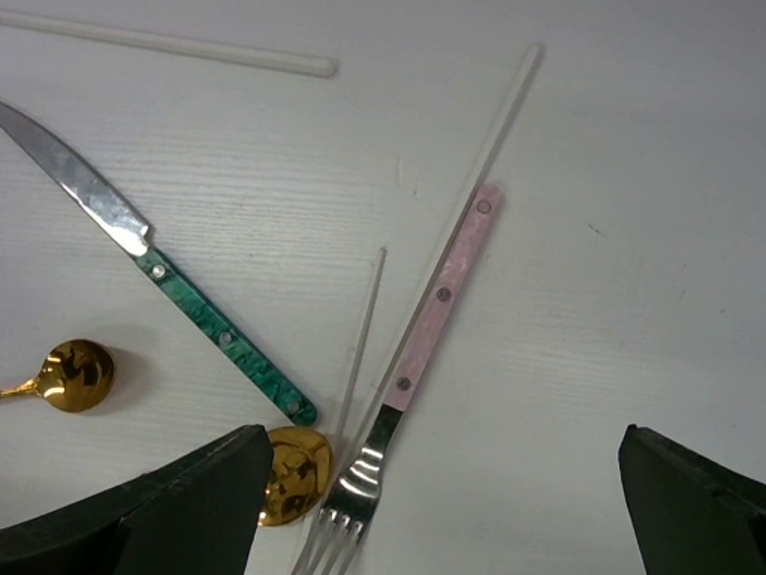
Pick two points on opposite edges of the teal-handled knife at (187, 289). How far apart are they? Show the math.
Actual span ~ 22.2 cm
Opposite edges: (4, 103), (315, 419)
Span in the image = sqrt((315 - 4)**2 + (419 - 103)**2) = 443 px
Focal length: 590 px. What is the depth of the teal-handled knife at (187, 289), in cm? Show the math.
Depth = focal length * actual span / span in the image = 590 * 22.2 / 443 = 29.6 cm
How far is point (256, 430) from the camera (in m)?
0.14
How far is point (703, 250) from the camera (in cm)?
28.5
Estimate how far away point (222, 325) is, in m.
0.28
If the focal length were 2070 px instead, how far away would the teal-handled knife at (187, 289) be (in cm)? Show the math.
Depth = focal length * actual span / span in the image = 2070 * 22.2 / 443 = 103.7 cm
